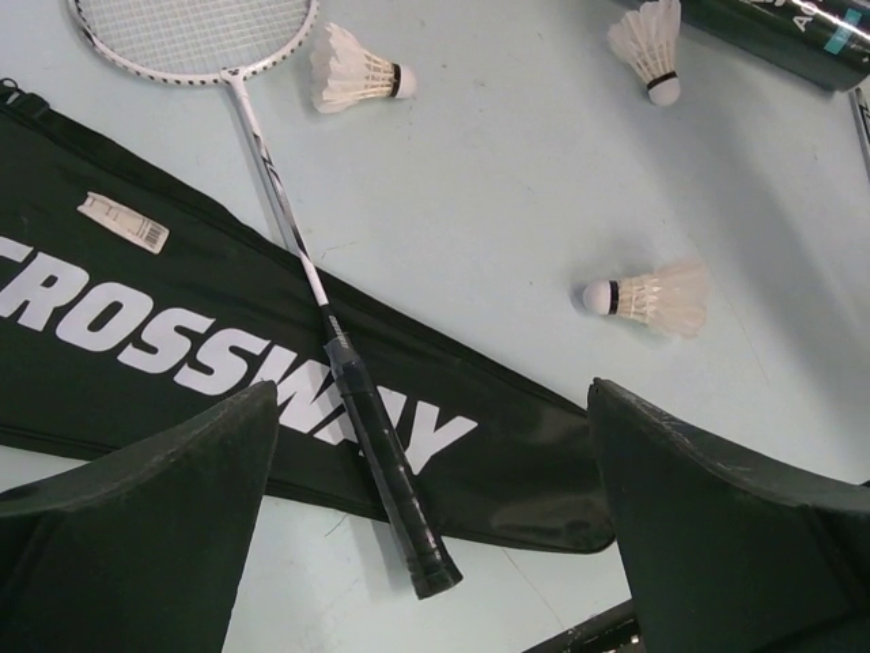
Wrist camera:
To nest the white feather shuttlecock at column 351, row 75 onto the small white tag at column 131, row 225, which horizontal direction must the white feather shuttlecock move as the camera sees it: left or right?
left
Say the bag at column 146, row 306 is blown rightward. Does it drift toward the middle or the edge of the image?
the middle
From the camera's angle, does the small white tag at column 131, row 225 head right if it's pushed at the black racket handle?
yes
